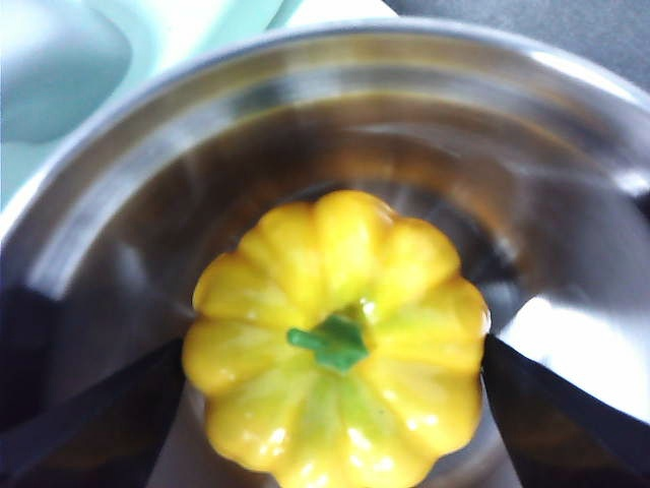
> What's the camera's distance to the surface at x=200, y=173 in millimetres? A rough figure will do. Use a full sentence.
The depth of the surface at x=200, y=173 is 101mm.
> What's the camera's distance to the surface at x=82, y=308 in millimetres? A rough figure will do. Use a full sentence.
The depth of the surface at x=82, y=308 is 98mm.
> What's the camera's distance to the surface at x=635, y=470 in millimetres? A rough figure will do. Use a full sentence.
The depth of the surface at x=635, y=470 is 68mm.
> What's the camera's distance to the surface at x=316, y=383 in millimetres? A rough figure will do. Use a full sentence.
The depth of the surface at x=316, y=383 is 98mm.
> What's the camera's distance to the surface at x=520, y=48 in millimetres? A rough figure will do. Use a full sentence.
The depth of the surface at x=520, y=48 is 78mm.
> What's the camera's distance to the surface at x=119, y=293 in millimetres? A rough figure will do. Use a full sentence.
The depth of the surface at x=119, y=293 is 106mm.
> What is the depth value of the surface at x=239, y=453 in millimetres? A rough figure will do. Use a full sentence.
From where the picture was taken, the surface at x=239, y=453 is about 95mm away.
